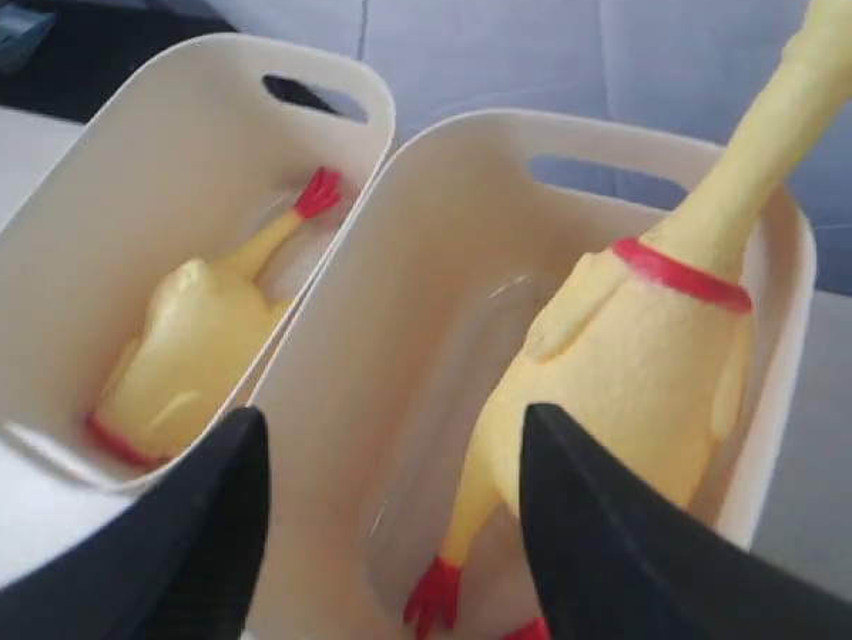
Right now, the long yellow rubber chicken near (641, 344) is 16.2 cm from the gripper tips.
